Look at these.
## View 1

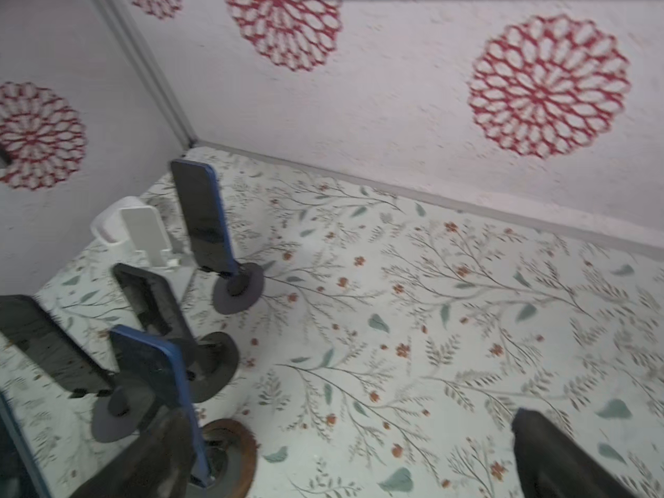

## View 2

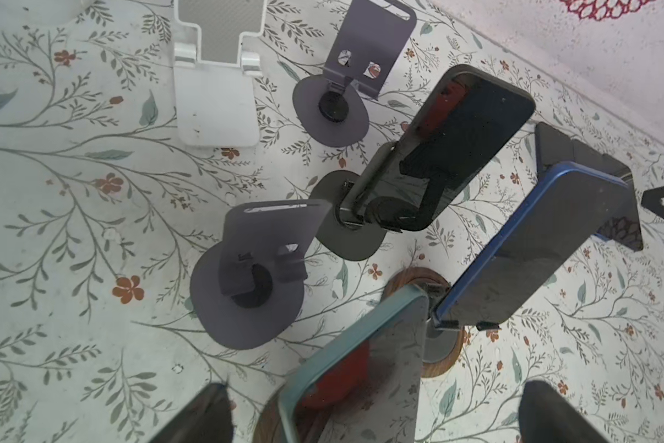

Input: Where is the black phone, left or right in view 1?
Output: left
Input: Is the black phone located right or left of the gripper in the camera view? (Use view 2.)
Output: right
